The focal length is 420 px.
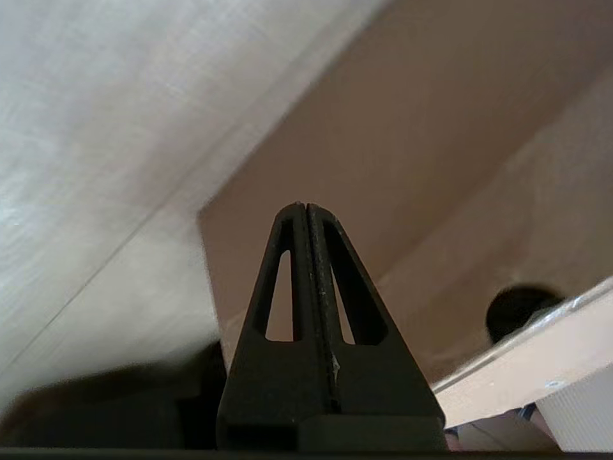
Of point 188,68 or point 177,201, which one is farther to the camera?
point 177,201

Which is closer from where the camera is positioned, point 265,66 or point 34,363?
point 265,66

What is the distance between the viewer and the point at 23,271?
254mm

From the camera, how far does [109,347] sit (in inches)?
15.70

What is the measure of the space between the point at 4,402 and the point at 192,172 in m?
0.41

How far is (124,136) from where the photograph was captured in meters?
0.20

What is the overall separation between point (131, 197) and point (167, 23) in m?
0.11

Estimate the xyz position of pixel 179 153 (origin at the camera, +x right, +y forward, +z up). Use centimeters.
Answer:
(-6.8, 21.7, 4.1)

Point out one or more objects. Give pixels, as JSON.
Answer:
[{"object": "box wall", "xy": [403, 147]}]

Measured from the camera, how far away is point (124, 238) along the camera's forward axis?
26.1cm

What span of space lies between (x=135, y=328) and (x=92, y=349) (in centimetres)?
5.3

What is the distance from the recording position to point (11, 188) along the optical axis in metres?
0.20

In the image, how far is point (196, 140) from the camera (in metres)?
0.21

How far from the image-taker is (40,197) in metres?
0.21

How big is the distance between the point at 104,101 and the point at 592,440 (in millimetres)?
1335

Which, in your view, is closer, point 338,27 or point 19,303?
point 338,27

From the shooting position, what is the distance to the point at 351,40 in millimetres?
202

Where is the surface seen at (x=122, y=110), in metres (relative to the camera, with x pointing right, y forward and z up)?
(-0.083, 0.183, 0.054)
